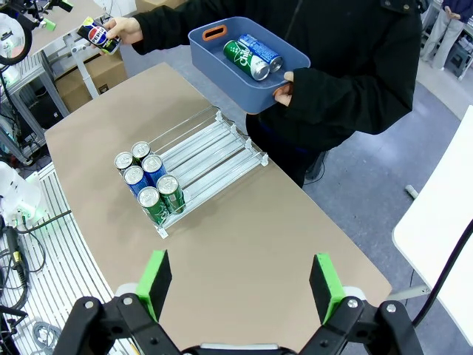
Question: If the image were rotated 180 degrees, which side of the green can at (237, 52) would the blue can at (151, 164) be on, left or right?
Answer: Right

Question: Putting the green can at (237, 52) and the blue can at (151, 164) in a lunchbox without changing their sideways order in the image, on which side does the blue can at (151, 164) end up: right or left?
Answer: Left

